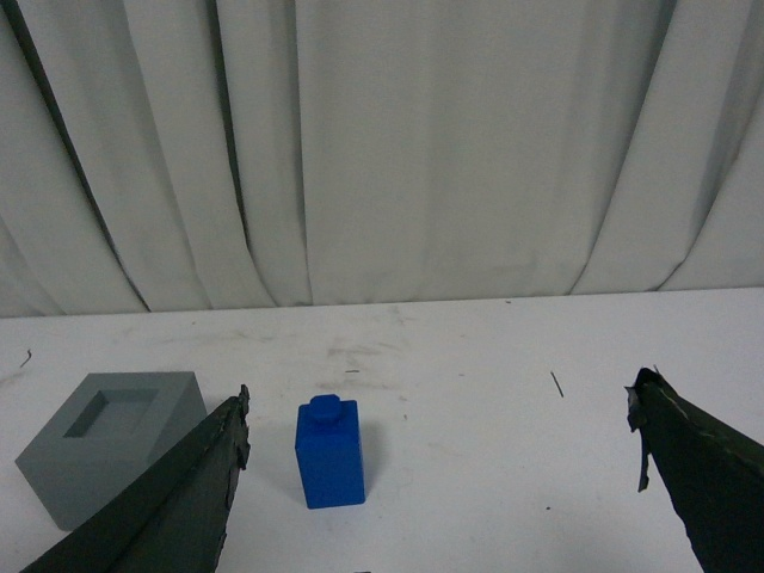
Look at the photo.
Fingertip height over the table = 0.260m
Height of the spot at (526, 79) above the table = 0.272m
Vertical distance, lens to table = 0.331m
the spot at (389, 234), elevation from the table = 0.109m
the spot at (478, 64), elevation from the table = 0.286m
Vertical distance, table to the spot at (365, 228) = 0.119m
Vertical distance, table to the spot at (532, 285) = 0.023m
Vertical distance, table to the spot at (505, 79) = 0.273m
